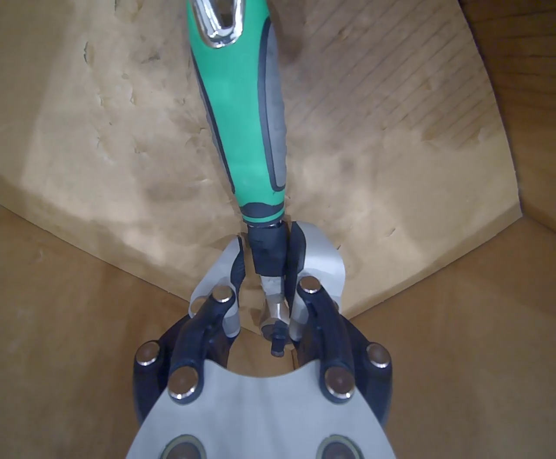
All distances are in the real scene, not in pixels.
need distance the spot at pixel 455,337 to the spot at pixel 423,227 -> I get 7.2 cm.
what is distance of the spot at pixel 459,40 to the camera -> I'd say 7.3 cm.
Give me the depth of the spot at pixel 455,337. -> That's 12.6 cm.
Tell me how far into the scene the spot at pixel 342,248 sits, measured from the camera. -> Roughly 14.0 cm.
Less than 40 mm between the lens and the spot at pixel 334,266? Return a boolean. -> False
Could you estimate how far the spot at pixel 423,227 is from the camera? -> It's roughly 13.1 cm from the lens.
